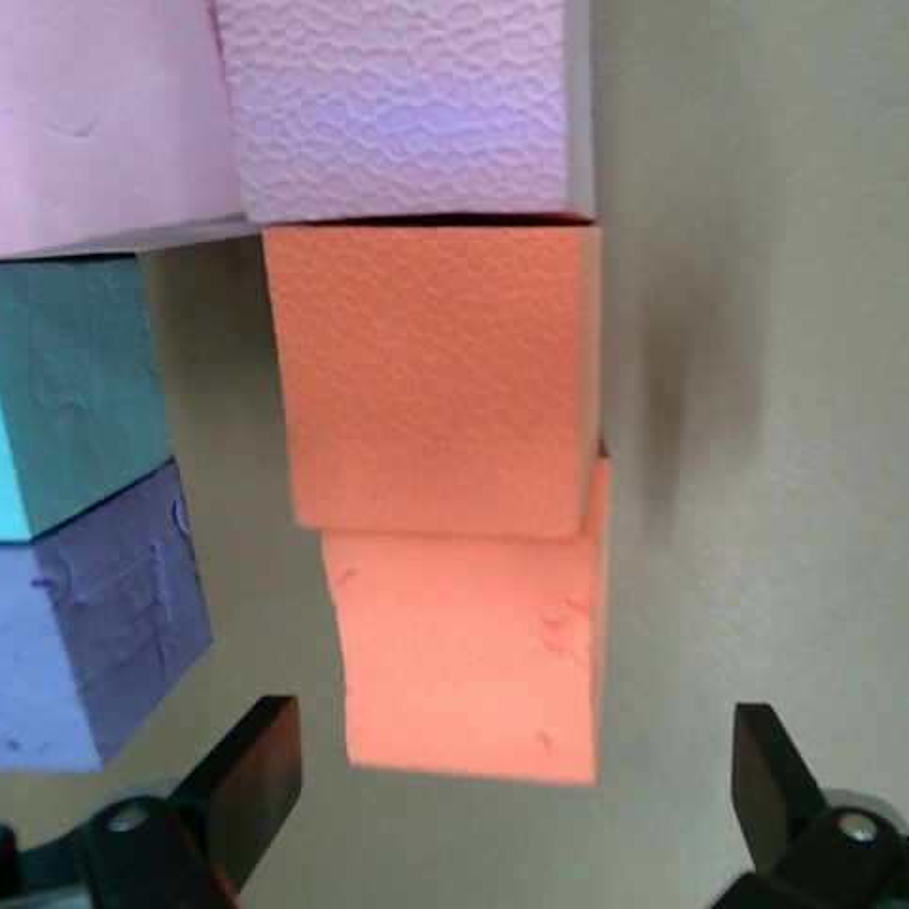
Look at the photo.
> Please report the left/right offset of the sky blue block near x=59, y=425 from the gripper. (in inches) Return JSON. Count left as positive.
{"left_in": 4.2}
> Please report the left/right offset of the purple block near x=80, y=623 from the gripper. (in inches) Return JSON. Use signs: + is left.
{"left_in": 4.2}
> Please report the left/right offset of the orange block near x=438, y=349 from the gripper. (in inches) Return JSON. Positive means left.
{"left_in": 0.5}
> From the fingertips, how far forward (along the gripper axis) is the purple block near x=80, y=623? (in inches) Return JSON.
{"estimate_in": 0.6}
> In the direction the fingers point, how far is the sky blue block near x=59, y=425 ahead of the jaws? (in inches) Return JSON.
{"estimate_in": 0.4}
